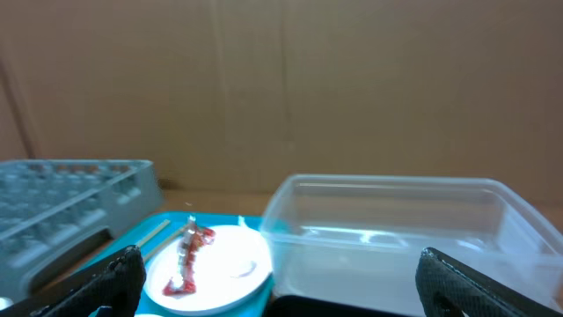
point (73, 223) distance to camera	479 mm
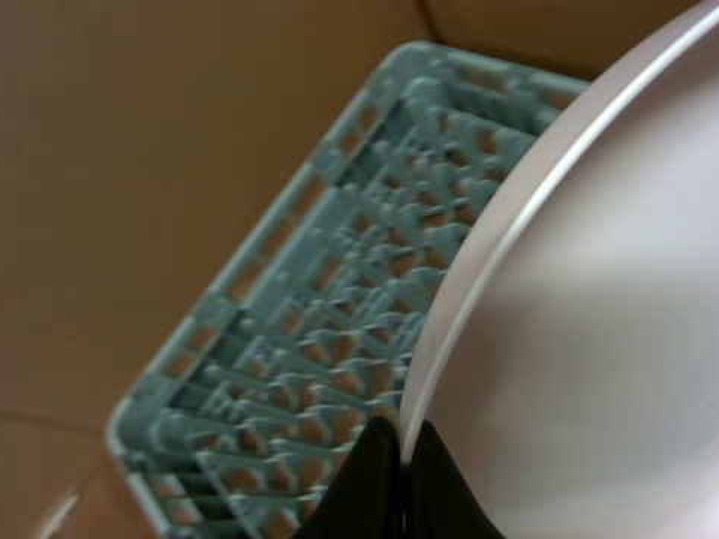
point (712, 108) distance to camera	101 mm
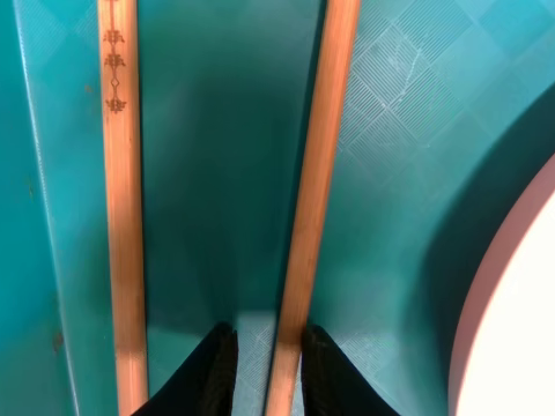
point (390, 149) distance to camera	88 mm
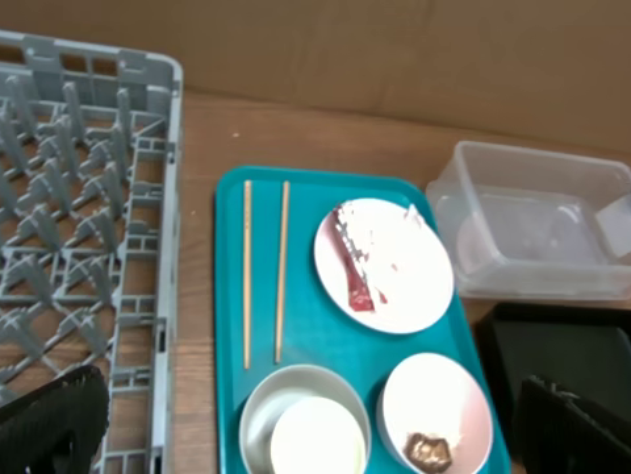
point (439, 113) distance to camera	726 mm
